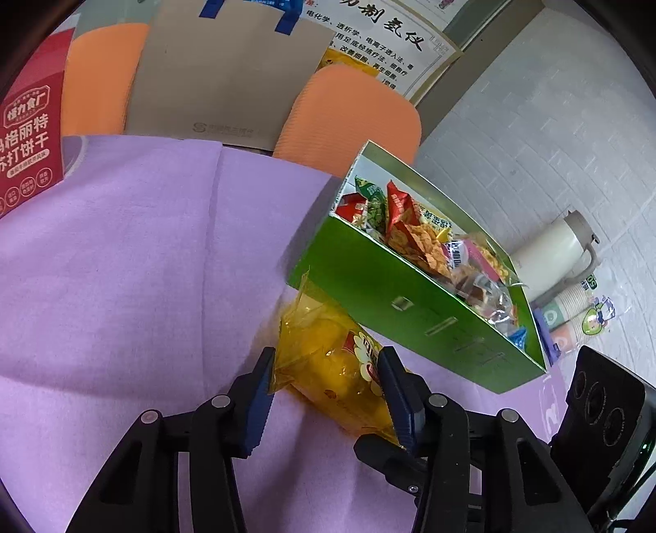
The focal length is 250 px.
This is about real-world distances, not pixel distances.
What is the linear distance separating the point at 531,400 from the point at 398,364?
367 mm

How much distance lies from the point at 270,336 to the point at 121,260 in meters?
0.111

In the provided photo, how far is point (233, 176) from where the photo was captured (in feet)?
0.708

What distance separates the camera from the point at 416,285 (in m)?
0.150

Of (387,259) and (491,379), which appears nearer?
(387,259)

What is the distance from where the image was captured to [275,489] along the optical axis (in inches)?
3.88

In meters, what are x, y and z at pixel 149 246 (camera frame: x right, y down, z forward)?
(-0.120, -0.028, 0.137)

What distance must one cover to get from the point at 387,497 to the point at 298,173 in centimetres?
32.1

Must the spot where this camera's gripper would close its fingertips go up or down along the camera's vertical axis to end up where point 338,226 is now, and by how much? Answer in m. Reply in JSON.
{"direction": "up", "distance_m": 0.068}

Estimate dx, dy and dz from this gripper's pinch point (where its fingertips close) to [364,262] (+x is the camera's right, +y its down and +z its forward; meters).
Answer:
(0.021, -0.050, 0.017)

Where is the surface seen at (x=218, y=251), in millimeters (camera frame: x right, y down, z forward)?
(-77, -25, 163)

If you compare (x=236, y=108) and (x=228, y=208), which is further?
(x=236, y=108)

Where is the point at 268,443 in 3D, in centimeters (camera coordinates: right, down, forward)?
(-3.2, 8.2, 11.3)

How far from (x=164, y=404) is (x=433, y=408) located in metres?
0.121

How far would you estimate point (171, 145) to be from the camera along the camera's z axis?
0.197 m

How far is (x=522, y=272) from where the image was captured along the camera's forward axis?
0.466 meters

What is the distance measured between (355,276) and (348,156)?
47.1 centimetres

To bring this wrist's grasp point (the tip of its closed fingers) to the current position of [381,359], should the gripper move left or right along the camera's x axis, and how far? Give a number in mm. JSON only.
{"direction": "right", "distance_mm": 23}

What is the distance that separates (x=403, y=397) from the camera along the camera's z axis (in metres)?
0.079

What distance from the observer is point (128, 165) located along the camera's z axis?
0.514 feet

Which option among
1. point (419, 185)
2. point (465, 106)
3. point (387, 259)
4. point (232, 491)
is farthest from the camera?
point (465, 106)

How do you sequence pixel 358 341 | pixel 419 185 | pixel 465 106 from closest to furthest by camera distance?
pixel 358 341 < pixel 419 185 < pixel 465 106

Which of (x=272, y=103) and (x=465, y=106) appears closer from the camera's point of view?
(x=272, y=103)

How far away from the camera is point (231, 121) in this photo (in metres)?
0.472

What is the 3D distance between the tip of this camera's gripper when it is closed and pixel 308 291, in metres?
0.035

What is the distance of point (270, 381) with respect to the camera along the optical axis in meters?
0.100

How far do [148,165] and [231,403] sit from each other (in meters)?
0.224
